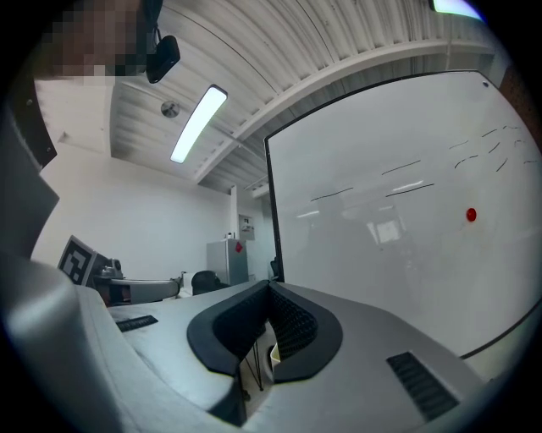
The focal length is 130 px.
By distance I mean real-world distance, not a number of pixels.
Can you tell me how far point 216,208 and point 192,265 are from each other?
4.905 feet

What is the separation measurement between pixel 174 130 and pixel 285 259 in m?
2.539

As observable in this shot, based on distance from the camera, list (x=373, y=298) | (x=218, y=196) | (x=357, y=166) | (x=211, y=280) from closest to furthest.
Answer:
(x=373, y=298) → (x=357, y=166) → (x=211, y=280) → (x=218, y=196)

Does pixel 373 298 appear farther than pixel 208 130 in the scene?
No

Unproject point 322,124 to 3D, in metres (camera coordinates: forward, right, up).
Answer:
(0.427, 0.207, 0.367)

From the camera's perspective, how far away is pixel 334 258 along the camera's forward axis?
12.99 inches

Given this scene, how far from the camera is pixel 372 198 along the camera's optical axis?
11.67 inches

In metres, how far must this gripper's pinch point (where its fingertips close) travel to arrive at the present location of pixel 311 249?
0.302

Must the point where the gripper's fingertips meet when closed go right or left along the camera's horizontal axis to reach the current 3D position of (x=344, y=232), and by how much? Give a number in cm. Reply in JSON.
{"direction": "right", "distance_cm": 21.3}

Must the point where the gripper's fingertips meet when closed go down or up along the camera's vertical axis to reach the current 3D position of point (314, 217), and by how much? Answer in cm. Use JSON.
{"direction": "up", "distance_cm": 4.9}

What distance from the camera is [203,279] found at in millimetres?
1064

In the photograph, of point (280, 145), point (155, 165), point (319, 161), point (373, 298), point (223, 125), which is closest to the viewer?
point (373, 298)

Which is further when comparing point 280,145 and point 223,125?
point 223,125

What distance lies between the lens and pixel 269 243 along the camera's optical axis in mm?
3942

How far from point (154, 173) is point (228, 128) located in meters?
1.891

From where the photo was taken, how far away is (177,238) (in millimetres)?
2210

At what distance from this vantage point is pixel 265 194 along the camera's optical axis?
14.249ft

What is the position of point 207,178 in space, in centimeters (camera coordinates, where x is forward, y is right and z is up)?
(305.2, -161.5, 97.2)

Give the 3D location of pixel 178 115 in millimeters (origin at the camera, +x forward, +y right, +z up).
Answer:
(1368, -1381, 1517)

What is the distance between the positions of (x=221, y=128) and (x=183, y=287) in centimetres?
274.4

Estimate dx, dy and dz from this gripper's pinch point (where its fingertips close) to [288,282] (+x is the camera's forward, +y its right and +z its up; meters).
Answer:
(0.287, 0.066, -0.167)

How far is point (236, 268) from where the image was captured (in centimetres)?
232.2

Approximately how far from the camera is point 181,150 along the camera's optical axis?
1.511 m

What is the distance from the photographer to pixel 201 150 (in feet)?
7.018

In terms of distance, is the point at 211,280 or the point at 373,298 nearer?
the point at 373,298

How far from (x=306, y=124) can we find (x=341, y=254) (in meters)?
0.528

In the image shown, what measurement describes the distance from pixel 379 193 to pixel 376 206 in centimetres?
4.0
